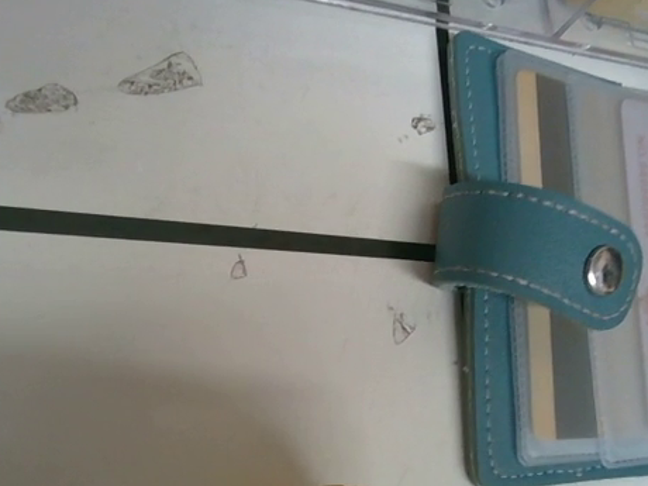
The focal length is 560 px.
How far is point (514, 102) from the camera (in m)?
0.130
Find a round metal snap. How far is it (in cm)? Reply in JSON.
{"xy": [603, 269], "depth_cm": 11.4}
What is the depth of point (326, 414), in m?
0.104
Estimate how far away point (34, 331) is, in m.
0.085
